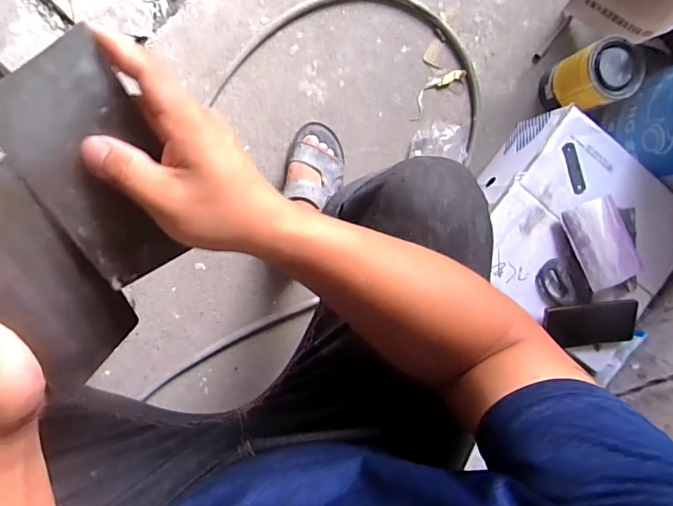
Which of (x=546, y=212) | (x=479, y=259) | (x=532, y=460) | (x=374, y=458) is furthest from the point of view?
(x=546, y=212)

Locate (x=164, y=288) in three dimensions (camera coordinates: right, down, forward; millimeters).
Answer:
(-312, 64, 819)

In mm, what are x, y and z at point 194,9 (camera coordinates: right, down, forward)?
(-253, -435, 808)

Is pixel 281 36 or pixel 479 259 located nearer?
pixel 479 259

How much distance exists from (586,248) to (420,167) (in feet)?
1.563

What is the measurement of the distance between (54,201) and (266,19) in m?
0.687

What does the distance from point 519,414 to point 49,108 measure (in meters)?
0.325

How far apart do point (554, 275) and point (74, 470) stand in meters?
0.714

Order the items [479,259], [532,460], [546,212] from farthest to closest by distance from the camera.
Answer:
[546,212] > [479,259] > [532,460]

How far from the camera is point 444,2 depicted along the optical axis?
35.27 inches

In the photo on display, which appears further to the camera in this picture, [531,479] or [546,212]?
[546,212]

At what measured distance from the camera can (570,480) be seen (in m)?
0.245

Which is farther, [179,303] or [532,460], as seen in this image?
[179,303]

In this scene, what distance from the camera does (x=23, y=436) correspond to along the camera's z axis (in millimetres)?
266

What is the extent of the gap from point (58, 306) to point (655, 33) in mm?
1021

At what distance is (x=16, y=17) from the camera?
778 mm

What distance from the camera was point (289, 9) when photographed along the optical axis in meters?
0.830

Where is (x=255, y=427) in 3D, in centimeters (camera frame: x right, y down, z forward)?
(-8.3, 17.9, 46.5)

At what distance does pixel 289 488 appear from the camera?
0.334m

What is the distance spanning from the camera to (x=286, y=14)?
0.829m

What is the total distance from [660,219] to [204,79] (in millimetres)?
892

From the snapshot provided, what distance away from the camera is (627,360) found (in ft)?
2.610

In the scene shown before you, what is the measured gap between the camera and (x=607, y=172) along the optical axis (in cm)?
79.3
